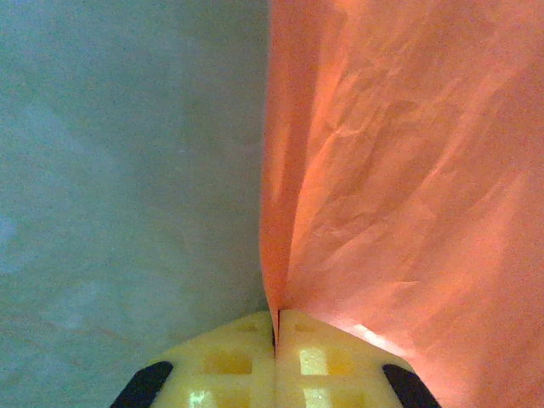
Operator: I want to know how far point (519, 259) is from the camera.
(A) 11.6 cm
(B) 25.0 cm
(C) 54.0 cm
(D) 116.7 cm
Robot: (A)
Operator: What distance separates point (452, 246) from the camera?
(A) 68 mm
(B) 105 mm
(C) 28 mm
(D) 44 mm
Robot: (B)
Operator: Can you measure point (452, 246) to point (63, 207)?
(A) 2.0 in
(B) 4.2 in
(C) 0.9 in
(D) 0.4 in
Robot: (B)
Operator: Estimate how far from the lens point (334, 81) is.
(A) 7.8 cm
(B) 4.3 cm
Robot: (A)
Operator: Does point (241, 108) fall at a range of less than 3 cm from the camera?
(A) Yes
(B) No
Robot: (B)
